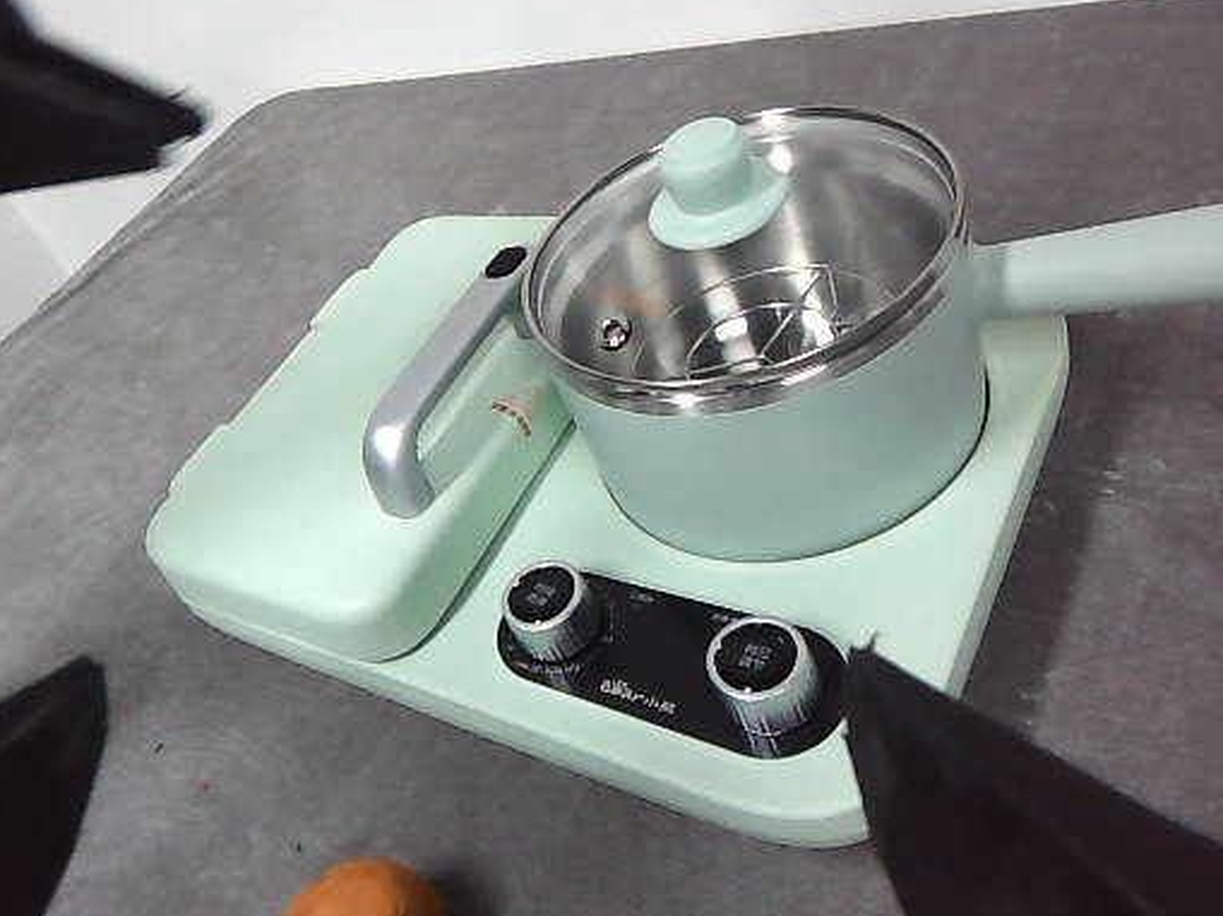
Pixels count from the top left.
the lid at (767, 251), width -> 9.6 centimeters.
